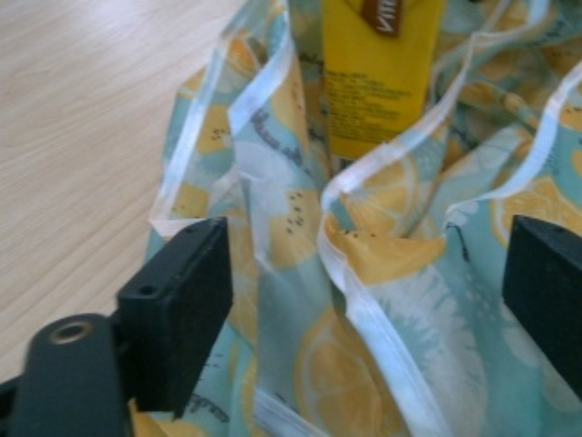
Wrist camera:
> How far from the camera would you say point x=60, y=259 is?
20.8 cm
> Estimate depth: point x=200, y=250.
8.6 cm
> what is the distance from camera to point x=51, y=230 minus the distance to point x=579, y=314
14.9 cm
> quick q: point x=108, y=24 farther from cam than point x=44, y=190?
yep
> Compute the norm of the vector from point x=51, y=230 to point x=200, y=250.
17.0 cm
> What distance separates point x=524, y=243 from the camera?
8.5 cm
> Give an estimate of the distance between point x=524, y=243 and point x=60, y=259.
20.8 cm
